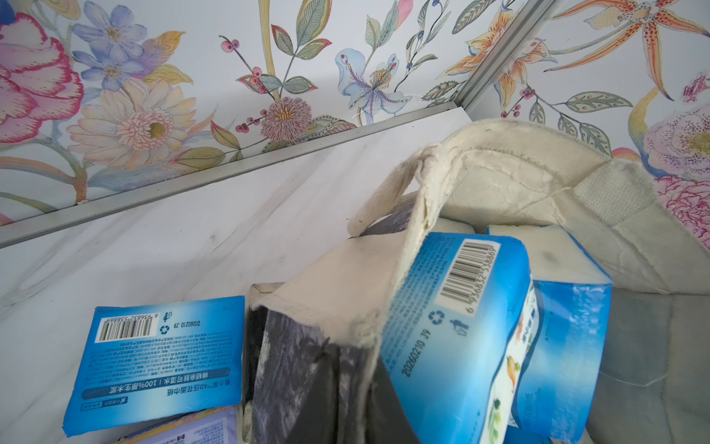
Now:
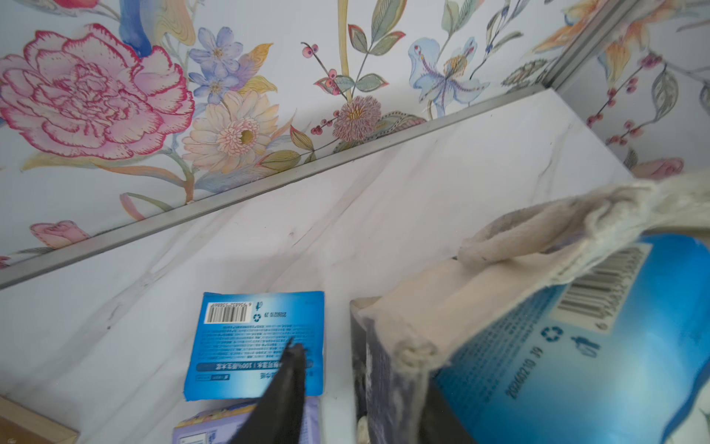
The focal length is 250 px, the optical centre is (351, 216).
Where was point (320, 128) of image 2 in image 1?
[246, 126]
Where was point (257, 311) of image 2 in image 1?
[165, 322]
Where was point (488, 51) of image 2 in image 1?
[409, 68]
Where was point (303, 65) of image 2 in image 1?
[223, 59]
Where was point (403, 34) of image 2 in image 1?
[329, 43]
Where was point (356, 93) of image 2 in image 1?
[284, 94]
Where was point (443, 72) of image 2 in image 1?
[369, 83]
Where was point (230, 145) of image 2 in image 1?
[135, 139]
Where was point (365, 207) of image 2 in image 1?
[294, 209]
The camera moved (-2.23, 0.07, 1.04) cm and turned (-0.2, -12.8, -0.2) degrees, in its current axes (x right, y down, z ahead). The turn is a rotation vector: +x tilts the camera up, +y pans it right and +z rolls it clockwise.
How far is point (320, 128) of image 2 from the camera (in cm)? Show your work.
Same point in image 1: (246, 126)
Lens distortion: small
Without the rotation = (246, 126) rotated by (0.2, 12.8, 0.2) degrees = (307, 131)
Shift in x = 307 - 320 = -13 px
Pixels from centre = 307 - 351 = -44 px
Depth = (focal length × move right - pixels from centre × move ahead) / shift = (250 × (-2.23) - (-44) × 1.04) / (-13) = (-557.5 - (-45.76)) / (-13) = -511.74 / (-13) = 39.4 cm
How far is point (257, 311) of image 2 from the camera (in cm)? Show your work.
Same point in image 1: (165, 322)
Lens distortion: small
Without the rotation = (165, 322) rotated by (0.2, 12.8, 0.2) degrees = (240, 308)
Shift in x = 240 - 257 = -17 px
Pixels from centre = 240 - 351 = -111 px
Depth = (focal length × move right - pixels from centre × move ahead) / shift = (250 × (-2.23) - (-111) × 1.04) / (-17) = (-557.5 - (-115.44)) / (-17) = -442.06 / (-17) = 26.0 cm
